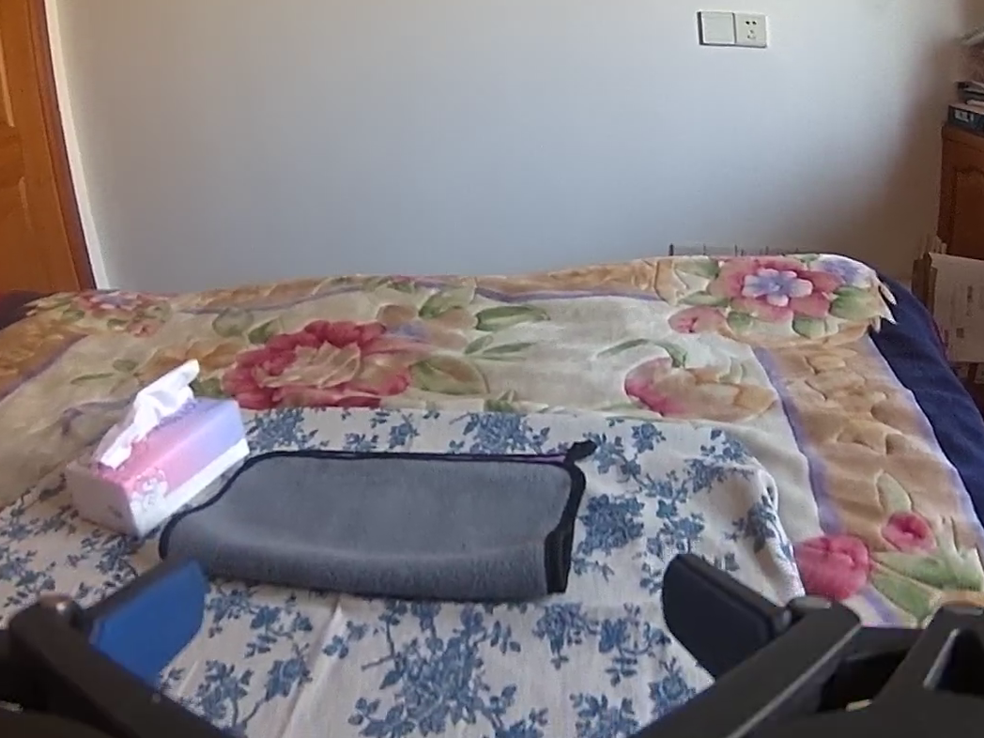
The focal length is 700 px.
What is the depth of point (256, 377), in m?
0.882
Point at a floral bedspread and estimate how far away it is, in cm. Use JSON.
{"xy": [761, 350], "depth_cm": 78.4}
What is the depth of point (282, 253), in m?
1.960
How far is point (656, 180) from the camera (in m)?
1.637
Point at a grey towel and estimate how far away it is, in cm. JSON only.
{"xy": [459, 528], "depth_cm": 50.3}
